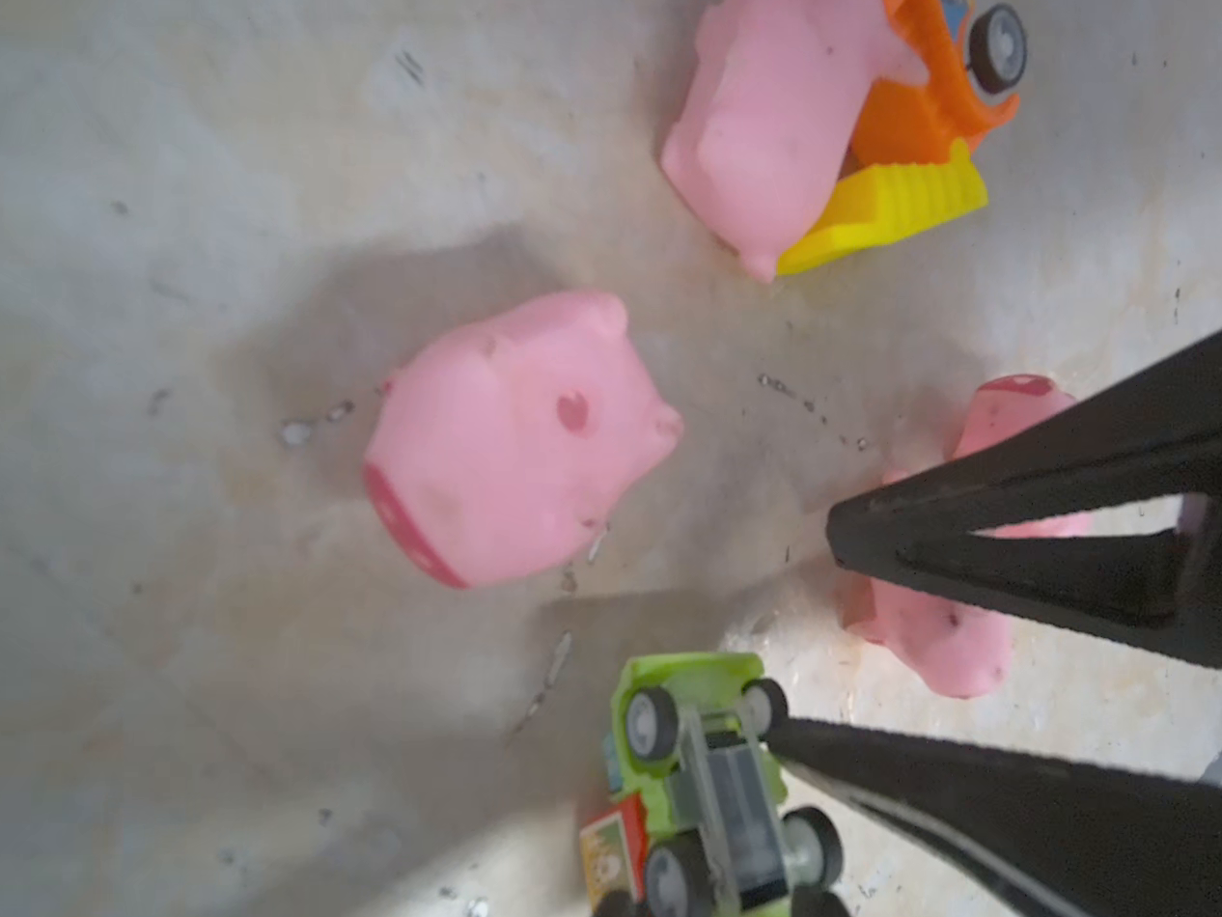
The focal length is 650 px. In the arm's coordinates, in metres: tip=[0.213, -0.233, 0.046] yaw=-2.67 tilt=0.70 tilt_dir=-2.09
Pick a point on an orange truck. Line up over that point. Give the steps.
Orange truck: at (972, 50)
Where the gripper would land: (694, 894)
Gap right in the picture ≈ 0.060 m
Gap up in the picture ≈ 0.127 m
Picture right, in the arm's axes = (cos(yaw), sin(yaw)) = (cos(-2.67), sin(-2.67)) = (-0.891, -0.454)
Picture up, in the arm's axes = (-sin(yaw), cos(yaw)) = (0.454, -0.891)
Move = gap right * picture right + gap up * picture up = 0.060 * (-0.891, -0.454) + 0.127 * (0.454, -0.891) = (0.004, -0.140) m
Target = tip + move = (0.213, -0.233) + (0.004, -0.140) = (0.217, -0.373) m
Length of the move = sqrt(0.004^2 + (-0.140)^2) = 0.140 m
Lined up already (within 0.02 m)? 0.140 >= 0.02, so no
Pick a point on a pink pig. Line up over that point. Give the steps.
Pink pig: at (521, 424)
Where the gripper would land: (694, 894)
Gap right in the picture ≈ -0.021 m
Gap up in the picture ≈ 0.064 m
Picture right, in the arm's axes = (cos(yaw), sin(yaw)) = (cos(-2.67), sin(-2.67)) = (-0.891, -0.454)
Picture up, in the arm's axes = (-sin(yaw), cos(yaw)) = (0.454, -0.891)
Move = gap right * picture right + gap up * picture up = -0.021 * (-0.891, -0.454) + 0.064 * (0.454, -0.891) = (0.048, -0.047) m
Target = tip + move = (0.213, -0.233) + (0.048, -0.047) = (0.261, -0.280) m
Length of the move = sqrt(0.048^2 + (-0.047)^2) = 0.067 m
Lined up already (within 0.02 m)? 0.067 >= 0.02, so no
